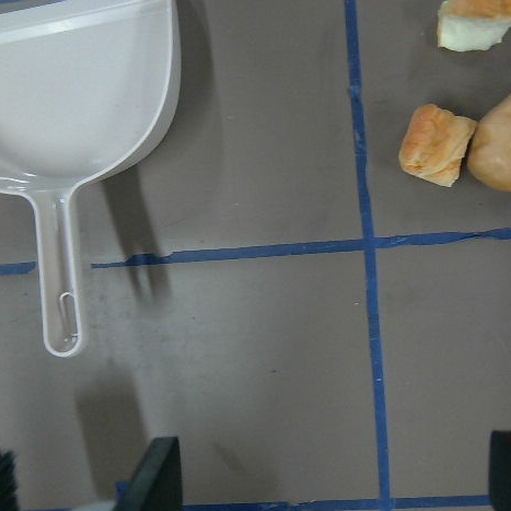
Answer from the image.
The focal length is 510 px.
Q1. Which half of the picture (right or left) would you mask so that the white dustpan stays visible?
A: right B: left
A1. A

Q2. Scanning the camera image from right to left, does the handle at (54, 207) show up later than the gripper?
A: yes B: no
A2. A

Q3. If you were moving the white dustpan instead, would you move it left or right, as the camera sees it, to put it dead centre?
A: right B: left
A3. A

